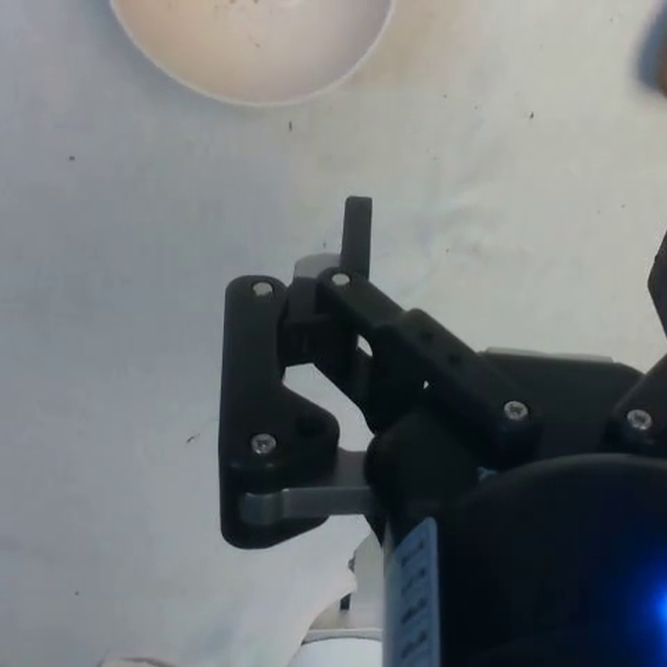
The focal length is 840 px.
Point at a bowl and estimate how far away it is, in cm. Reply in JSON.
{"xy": [243, 52], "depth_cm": 39.3}
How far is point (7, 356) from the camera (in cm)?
52.9
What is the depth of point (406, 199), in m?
0.48
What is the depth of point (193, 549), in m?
0.67
